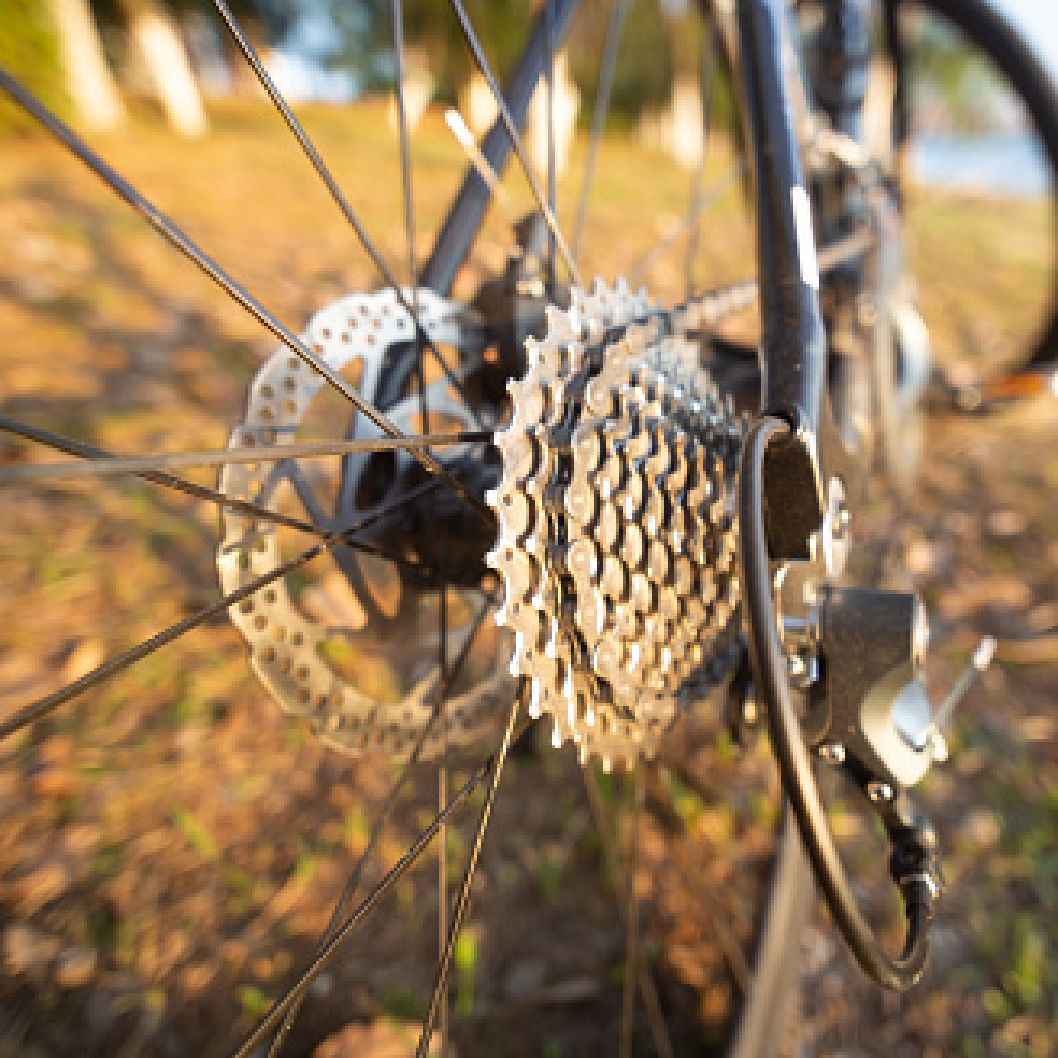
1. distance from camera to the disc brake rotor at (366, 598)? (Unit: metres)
The depth is 0.293 m.
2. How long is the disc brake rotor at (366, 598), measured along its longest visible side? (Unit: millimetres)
Best guess, 150 mm.
